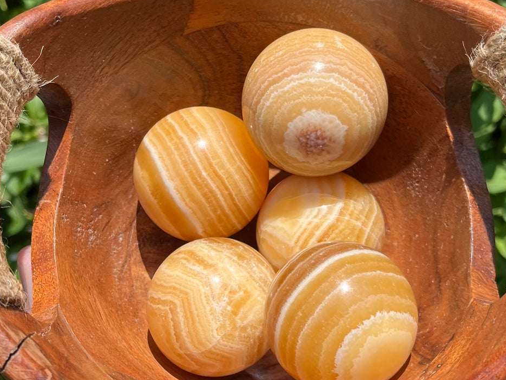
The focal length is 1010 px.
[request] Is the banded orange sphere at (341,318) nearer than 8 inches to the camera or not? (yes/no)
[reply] no
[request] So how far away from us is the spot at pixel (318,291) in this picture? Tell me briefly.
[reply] Its depth is about 10 inches.
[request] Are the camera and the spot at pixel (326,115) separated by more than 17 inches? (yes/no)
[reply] no
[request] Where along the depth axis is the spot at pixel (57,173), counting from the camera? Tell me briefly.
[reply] 11 inches.
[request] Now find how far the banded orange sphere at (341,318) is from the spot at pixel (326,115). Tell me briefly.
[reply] Roughly 2 inches in a straight line.
